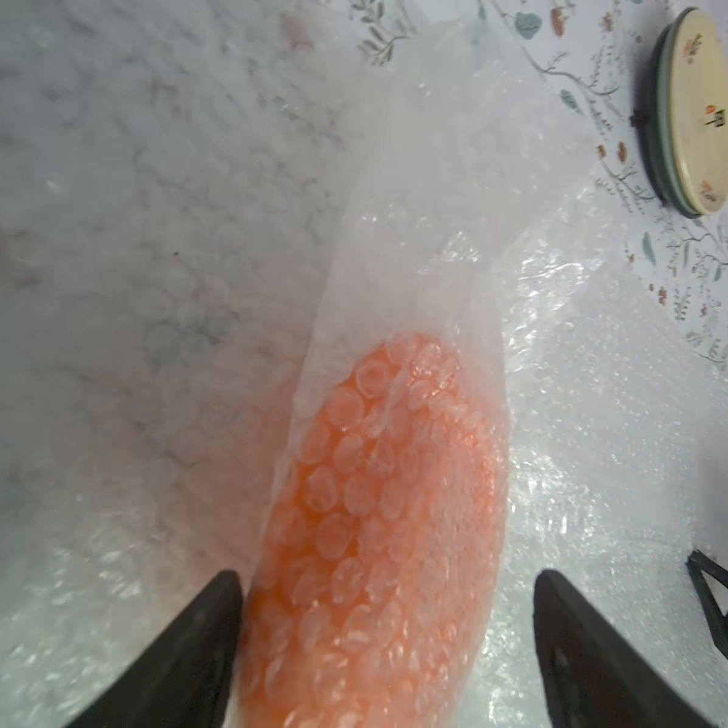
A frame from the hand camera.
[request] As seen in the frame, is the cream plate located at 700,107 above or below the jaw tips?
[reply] Above
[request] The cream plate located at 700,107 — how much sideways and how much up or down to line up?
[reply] Right 24.1 centimeters / up 11.1 centimeters
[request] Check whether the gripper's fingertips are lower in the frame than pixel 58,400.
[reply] Yes
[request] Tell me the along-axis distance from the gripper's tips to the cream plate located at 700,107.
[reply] Approximately 31.1 centimeters
